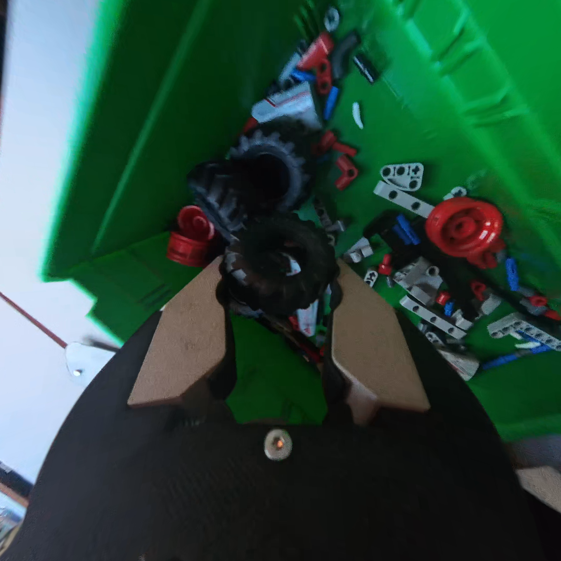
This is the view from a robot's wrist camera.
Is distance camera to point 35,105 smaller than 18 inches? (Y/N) Y
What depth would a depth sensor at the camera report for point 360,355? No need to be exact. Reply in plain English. That's 3 inches.
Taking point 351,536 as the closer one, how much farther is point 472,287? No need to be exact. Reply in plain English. Approximately 5 inches.
